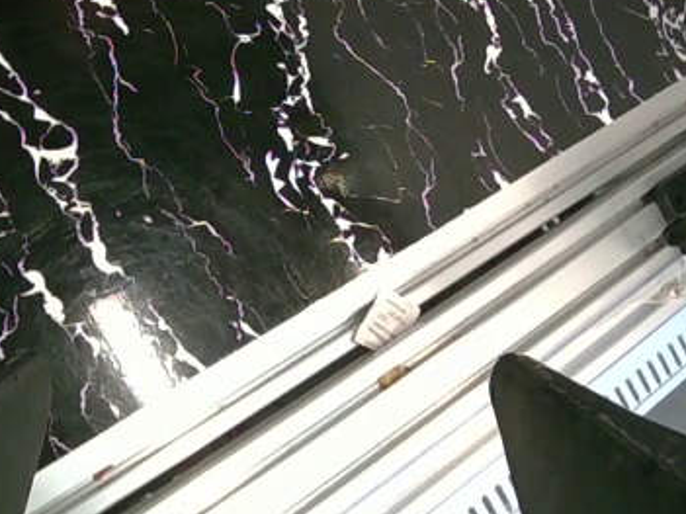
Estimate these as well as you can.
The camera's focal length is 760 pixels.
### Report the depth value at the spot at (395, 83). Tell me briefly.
46.6cm.

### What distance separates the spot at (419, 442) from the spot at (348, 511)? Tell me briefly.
Looks like 5.6cm.

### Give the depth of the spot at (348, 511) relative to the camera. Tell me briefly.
Close to 40.3cm.

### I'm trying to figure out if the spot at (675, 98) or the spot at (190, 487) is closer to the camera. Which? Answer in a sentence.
The spot at (190, 487) sits closer.

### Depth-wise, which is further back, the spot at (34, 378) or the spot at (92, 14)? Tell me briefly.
the spot at (92, 14)

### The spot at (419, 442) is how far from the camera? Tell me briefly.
42.8cm or so.

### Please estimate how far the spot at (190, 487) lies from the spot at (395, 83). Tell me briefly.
Just about 26.2cm.

